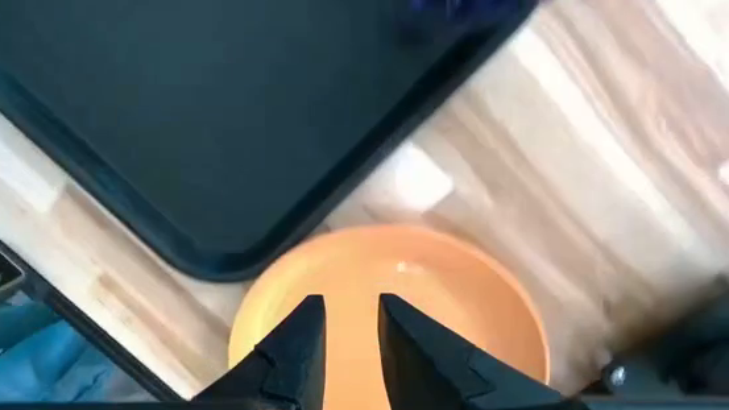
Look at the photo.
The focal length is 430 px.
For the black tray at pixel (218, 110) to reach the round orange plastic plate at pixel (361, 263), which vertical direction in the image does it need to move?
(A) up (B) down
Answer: (B)
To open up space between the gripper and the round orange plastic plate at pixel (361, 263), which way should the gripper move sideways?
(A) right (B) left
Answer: (B)
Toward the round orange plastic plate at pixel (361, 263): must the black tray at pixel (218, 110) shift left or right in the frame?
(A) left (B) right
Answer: (B)
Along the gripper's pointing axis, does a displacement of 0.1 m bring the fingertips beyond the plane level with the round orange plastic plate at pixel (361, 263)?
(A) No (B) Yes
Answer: (A)
